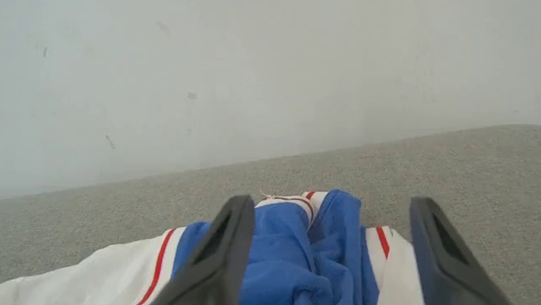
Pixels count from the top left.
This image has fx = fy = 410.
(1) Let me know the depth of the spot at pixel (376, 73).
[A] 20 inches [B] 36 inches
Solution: A
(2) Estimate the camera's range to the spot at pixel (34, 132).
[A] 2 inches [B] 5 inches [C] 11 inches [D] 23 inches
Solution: D
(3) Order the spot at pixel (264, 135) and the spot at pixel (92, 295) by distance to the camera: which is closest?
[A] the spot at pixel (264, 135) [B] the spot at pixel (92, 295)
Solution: B
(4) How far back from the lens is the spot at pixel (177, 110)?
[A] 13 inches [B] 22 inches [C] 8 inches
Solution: B
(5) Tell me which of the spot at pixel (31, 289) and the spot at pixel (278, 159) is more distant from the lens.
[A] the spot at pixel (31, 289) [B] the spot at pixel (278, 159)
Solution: B
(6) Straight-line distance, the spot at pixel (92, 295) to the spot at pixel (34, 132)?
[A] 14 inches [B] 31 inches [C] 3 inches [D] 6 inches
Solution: A
